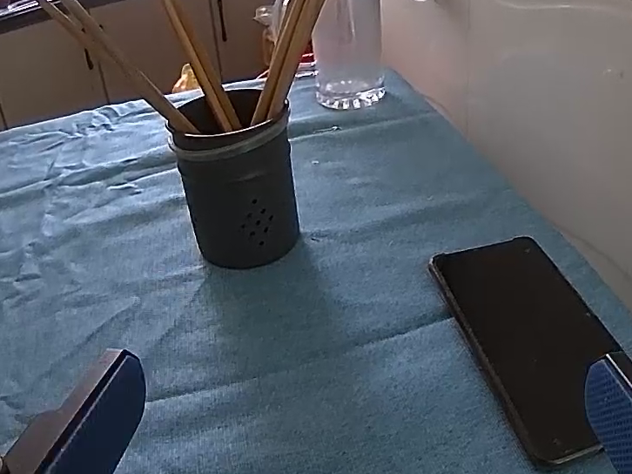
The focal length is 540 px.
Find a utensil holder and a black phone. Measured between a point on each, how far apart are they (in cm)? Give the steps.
Utensil holder: pixel (236, 177), depth ≈ 32.0 cm
Black phone: pixel (536, 338), depth ≈ 27.6 cm
Offset across the image ≈ 19.4 cm
Depth offset = 32.0 − 27.6 = 4.4 cm
Distance = √(offset across the image² + depth offset²) = √(19.4² + 4.4²) = 19.9 cm
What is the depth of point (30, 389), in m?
0.259
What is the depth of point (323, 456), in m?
0.231
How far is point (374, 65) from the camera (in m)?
0.589
